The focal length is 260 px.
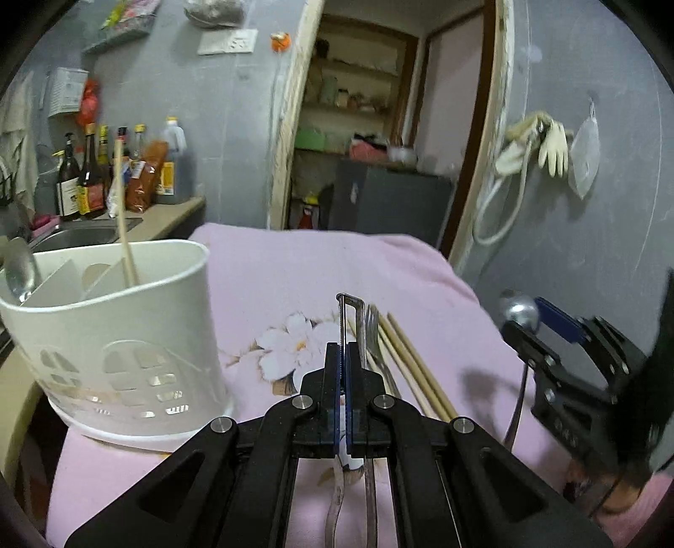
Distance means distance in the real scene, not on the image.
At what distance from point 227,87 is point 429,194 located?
1028 mm

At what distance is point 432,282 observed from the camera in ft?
1.326

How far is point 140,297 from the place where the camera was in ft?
0.268

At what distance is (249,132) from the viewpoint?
24.45 inches

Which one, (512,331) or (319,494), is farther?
(512,331)

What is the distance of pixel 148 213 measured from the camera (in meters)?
0.508

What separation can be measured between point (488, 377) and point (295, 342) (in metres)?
0.212

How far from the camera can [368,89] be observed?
1.646 m

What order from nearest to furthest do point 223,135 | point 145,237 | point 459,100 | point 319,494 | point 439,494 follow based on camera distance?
point 439,494, point 319,494, point 145,237, point 223,135, point 459,100

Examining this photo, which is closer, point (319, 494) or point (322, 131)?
point (319, 494)

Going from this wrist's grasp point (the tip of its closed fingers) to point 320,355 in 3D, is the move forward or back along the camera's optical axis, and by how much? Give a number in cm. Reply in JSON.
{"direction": "forward", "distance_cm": 11.1}

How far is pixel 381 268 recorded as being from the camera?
419mm

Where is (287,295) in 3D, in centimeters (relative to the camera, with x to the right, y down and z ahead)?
(-6.3, 1.4, 31.6)

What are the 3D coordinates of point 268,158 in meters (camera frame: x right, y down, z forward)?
(-0.205, -0.368, 0.676)

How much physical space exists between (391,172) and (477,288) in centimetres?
65.2

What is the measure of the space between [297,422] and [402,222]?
49.84 inches

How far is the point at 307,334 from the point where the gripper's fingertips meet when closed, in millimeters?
137

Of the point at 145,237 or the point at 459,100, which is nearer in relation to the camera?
the point at 145,237

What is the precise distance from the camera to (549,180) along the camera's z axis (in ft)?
1.980

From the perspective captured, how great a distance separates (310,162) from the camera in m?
1.897

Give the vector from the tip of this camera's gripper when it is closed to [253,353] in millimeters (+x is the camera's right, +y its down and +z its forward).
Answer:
(-79, 30, 97)

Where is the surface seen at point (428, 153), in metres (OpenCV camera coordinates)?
(0.597, -0.864, 1.483)

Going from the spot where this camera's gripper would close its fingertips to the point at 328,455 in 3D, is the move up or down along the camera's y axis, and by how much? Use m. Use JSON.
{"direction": "down", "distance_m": 0.018}

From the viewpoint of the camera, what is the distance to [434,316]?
0.328m

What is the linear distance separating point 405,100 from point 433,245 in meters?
1.249

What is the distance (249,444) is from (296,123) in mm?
811

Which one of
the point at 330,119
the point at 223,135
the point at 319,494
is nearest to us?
the point at 319,494
